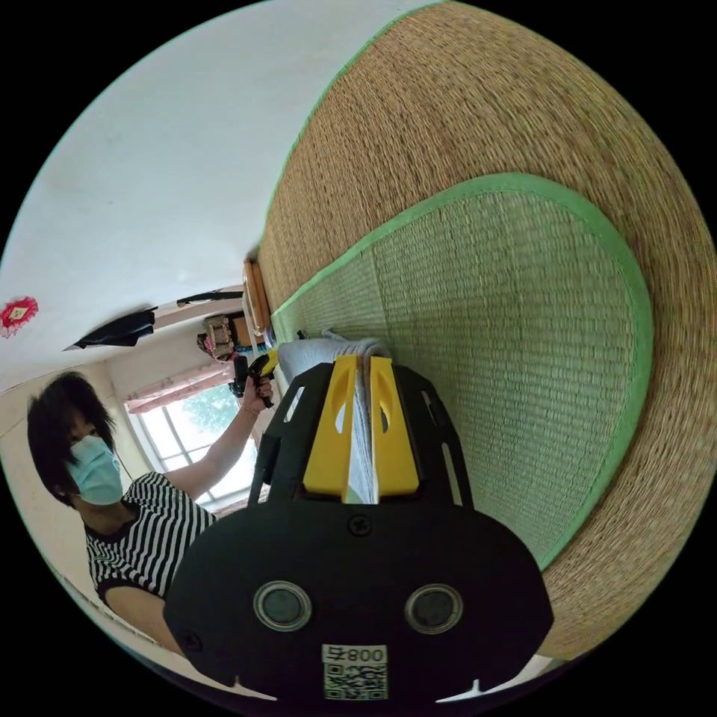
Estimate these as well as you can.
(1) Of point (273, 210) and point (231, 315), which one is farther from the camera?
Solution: point (231, 315)
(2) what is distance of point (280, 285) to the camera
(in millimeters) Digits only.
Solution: 508
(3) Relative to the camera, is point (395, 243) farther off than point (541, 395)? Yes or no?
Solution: Yes.
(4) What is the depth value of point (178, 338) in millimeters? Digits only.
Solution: 2161
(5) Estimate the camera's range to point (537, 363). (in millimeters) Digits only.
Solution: 93
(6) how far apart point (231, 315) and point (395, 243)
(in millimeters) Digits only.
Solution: 2473
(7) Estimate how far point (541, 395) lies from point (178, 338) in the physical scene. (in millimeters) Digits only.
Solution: 3280
